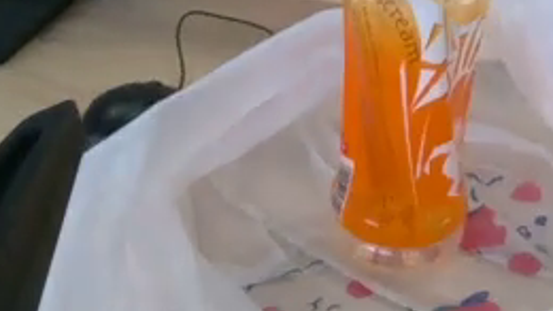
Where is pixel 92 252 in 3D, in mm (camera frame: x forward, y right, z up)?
(271, -70, -37)

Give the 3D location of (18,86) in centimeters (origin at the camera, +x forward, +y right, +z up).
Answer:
(56.7, -20.5, 5.5)

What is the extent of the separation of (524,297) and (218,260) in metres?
0.15

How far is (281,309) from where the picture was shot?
1.088ft

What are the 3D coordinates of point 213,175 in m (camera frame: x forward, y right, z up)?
(0.416, -0.036, -0.012)

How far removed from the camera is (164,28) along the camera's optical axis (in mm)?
652

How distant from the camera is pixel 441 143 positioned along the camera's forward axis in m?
0.32

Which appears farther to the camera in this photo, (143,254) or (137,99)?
(137,99)

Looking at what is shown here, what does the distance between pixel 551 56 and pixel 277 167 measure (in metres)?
0.17

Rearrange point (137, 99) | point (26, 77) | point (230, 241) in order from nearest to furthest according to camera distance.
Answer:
point (230, 241) < point (137, 99) < point (26, 77)

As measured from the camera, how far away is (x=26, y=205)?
9.9cm

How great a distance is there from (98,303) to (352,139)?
0.14 m

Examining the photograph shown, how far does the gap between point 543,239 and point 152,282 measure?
0.21 meters

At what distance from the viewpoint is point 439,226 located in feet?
1.11

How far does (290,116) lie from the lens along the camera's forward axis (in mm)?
423

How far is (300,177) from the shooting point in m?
0.41

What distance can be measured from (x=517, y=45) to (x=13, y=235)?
1.004 feet

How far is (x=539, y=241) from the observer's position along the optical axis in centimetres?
36.6

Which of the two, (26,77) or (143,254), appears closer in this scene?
(143,254)

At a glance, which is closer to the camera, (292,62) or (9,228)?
(9,228)

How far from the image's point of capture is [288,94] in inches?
16.48

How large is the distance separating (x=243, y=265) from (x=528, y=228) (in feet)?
0.51

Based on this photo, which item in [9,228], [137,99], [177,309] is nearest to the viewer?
[9,228]
